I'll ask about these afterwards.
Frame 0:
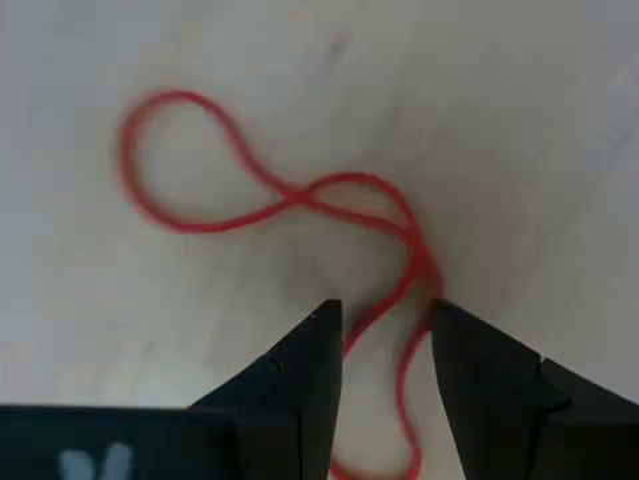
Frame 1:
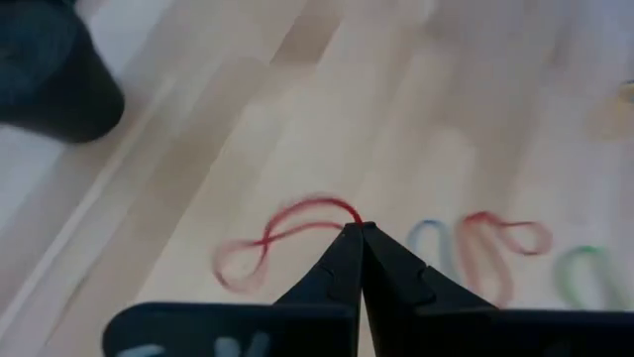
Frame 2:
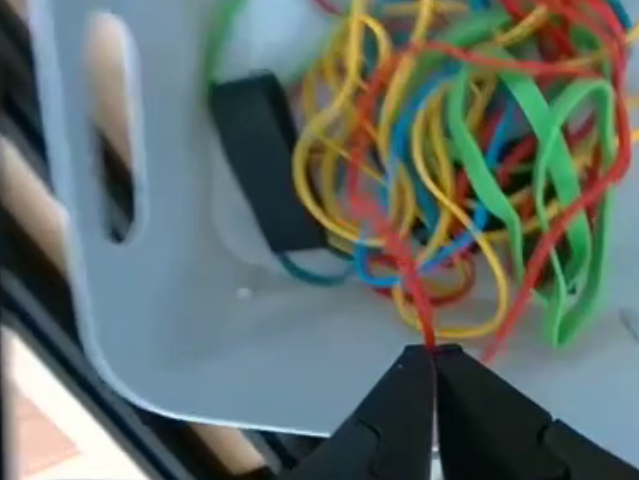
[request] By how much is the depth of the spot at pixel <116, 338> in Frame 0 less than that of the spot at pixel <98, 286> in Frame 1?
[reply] 159 mm
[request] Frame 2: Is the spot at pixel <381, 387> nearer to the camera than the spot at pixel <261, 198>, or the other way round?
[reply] the spot at pixel <381, 387>
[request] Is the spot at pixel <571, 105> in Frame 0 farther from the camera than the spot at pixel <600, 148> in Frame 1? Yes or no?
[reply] no
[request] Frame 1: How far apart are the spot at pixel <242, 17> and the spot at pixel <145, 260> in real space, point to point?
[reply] roughly 281 mm
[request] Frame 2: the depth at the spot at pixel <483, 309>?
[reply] roughly 187 mm
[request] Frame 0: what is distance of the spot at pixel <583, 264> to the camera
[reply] roughly 99 mm
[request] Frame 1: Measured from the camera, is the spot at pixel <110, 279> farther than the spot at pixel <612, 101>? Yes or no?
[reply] no
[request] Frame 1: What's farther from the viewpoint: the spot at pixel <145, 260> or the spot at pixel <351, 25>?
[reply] the spot at pixel <351, 25>
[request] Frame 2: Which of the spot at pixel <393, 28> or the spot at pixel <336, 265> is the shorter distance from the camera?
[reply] the spot at pixel <393, 28>
